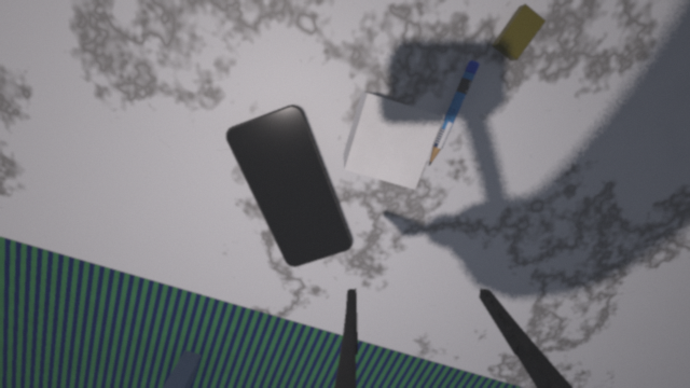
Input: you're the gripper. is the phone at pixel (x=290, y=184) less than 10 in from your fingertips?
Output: yes
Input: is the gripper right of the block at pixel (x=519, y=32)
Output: no
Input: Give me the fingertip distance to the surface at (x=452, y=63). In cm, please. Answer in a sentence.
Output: The Euclidean distance from the gripper fingertips to the surface at (x=452, y=63) is 20.7 cm.
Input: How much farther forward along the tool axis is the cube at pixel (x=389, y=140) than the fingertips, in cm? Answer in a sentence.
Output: The approach depth from the fingertips to the cube at pixel (x=389, y=140) is about 9.3 cm.
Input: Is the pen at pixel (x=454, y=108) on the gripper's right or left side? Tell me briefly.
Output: The pen at pixel (x=454, y=108) lies to the gripper's right.
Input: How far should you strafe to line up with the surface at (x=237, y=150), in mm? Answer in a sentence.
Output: The left-right offset of the surface at (x=237, y=150) with respect to the end effector is 142 mm to the left.
